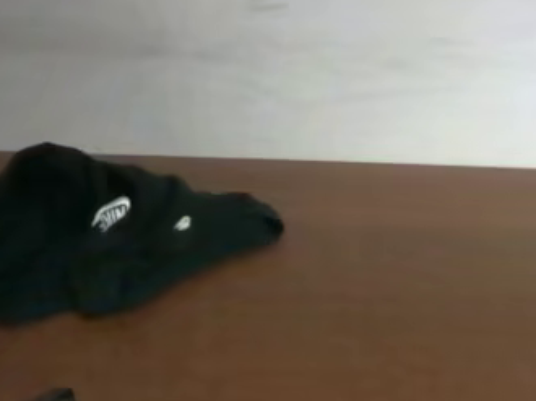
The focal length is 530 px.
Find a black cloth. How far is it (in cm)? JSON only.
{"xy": [13, 258], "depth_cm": 37.6}
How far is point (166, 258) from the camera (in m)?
0.404
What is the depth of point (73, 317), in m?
0.356
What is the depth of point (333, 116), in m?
0.599
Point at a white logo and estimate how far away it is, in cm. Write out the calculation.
Position in the image: (111, 211)
Edge pixels: (95, 226), (127, 199)
Span in the image = sqrt((127 - 95)^2 + (226 - 199)^2) = 42 px
Real span ≈ 3.3 cm
Depth = focal length * real span / span in the image = 530 * 3.3 / 42 = 41.6 cm
